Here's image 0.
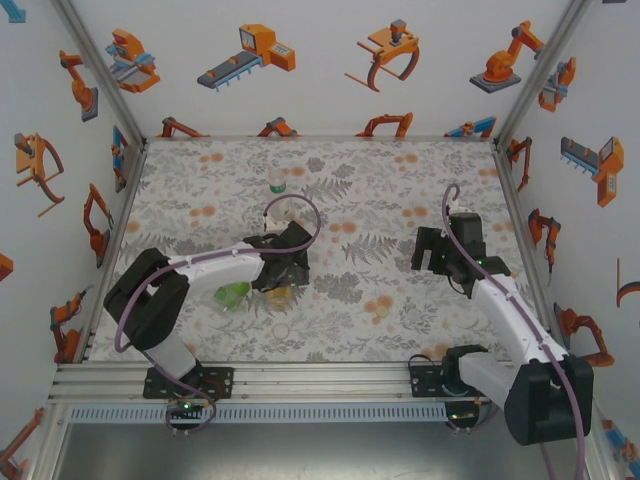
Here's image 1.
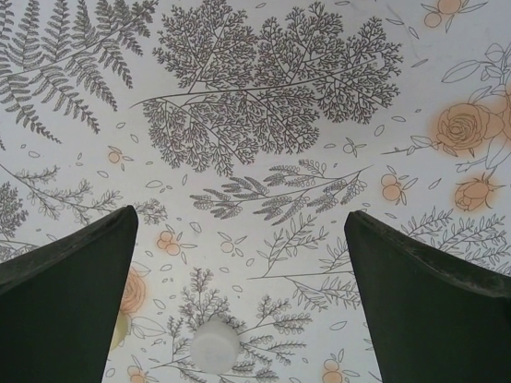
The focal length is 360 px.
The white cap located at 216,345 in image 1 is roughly 3.2 cm across.
